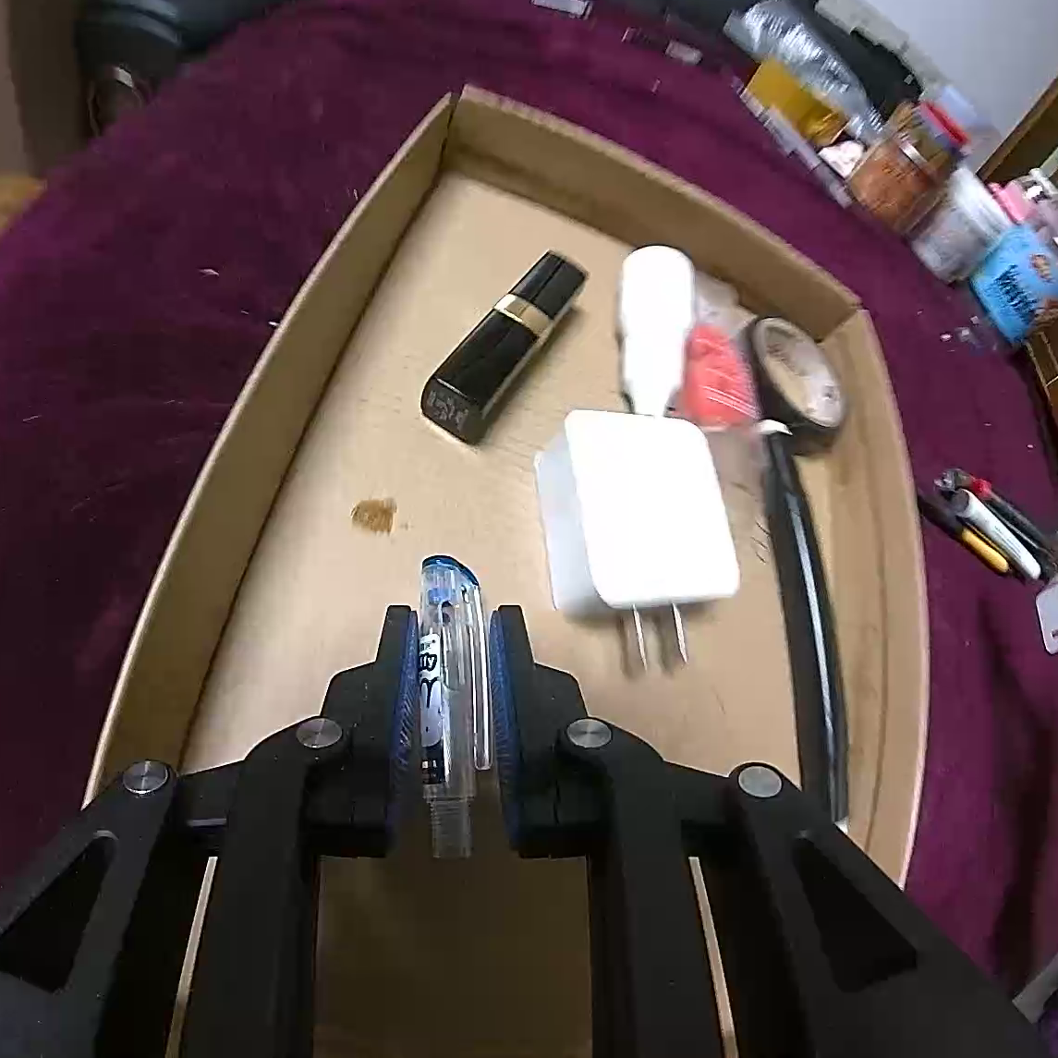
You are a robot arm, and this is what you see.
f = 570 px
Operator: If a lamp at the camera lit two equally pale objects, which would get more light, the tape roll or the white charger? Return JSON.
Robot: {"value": "the white charger"}
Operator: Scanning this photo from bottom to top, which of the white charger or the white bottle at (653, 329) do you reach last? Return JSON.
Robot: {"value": "the white bottle"}
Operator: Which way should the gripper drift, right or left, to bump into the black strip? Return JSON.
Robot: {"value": "right"}
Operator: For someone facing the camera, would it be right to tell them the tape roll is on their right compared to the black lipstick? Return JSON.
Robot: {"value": "no"}
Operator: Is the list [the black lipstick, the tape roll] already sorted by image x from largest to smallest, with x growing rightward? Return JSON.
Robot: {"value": "no"}
